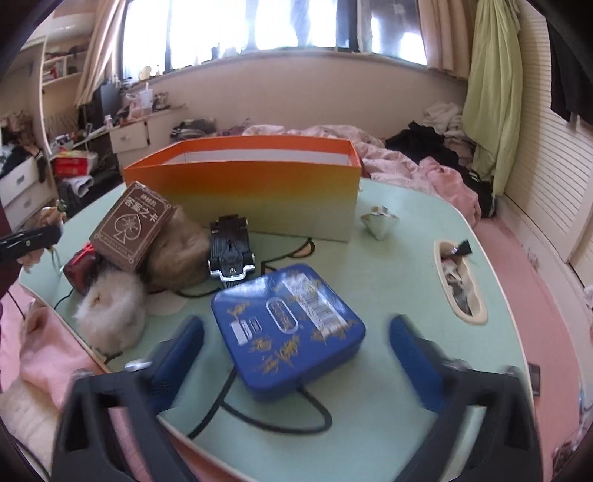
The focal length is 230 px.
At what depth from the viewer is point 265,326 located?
106mm

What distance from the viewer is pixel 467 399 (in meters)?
0.044

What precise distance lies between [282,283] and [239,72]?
4.967ft

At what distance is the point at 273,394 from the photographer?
0.089m

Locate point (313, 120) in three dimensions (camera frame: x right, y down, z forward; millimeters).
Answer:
(99, -787, 1194)

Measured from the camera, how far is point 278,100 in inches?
45.35

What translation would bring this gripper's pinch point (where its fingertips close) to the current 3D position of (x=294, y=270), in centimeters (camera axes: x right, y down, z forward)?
(-0.3, -2.6, 0.8)

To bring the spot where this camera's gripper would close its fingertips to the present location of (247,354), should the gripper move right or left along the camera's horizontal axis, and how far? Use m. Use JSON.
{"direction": "left", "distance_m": 0.023}

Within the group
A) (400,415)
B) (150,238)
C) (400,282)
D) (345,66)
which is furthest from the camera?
(345,66)

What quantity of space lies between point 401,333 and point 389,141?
1168mm

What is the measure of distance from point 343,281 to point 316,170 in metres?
0.085

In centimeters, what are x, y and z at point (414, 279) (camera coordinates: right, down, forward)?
(9.4, 2.1, 16.5)

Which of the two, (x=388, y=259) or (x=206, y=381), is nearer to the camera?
(x=206, y=381)

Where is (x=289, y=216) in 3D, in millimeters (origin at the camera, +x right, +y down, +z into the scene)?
(-6, -32, 195)

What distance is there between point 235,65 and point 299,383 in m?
1.597

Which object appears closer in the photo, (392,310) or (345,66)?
(392,310)

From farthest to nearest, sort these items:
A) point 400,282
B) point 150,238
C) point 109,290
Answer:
point 400,282, point 150,238, point 109,290

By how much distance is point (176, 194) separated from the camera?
0.195m

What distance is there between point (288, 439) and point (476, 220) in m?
0.724

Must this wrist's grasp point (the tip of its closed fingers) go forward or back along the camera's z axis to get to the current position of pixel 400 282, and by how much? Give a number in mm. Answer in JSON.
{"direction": "forward", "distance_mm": 33}

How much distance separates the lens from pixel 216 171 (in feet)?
0.576

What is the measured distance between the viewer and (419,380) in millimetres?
71

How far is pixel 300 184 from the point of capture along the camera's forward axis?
17.4 centimetres

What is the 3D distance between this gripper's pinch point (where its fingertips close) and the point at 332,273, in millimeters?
53

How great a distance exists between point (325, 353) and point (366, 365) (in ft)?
0.113

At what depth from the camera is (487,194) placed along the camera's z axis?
0.679m
